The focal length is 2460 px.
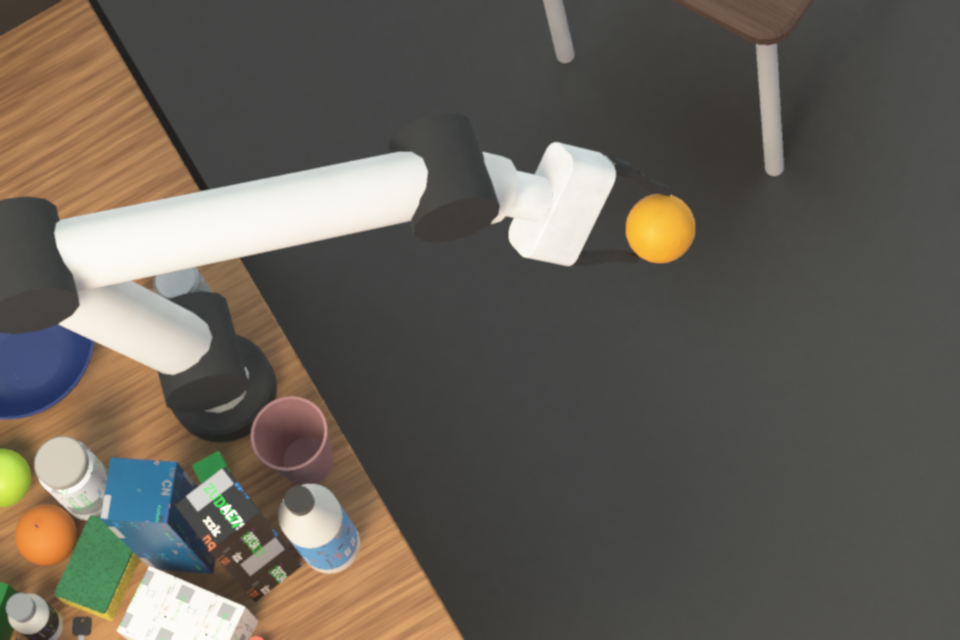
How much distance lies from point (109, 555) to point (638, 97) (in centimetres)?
138.7

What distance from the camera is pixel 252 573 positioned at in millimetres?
2662

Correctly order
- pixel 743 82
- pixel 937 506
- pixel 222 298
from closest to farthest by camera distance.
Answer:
pixel 222 298 → pixel 937 506 → pixel 743 82

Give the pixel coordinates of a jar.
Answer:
(72, 475)

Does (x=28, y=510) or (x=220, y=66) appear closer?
(x=28, y=510)

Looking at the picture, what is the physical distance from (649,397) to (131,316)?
1.266 meters

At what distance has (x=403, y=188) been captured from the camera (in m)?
2.522

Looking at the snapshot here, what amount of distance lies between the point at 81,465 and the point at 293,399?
241 mm

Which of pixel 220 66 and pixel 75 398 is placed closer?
pixel 75 398

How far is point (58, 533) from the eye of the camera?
107.73 inches

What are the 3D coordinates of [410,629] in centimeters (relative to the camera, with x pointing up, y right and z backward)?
(-33.9, -7.6, -269.9)

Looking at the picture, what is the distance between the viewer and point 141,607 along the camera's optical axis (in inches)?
105.58

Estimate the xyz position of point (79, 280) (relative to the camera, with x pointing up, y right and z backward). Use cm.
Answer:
(3.8, -39.0, -239.8)

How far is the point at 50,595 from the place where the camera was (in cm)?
277.1

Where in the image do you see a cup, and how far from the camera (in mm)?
[293,440], 2790 mm

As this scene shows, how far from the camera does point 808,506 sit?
353.3cm

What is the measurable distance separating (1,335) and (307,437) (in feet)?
1.297

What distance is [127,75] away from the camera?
2996mm

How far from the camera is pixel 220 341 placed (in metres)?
2.670
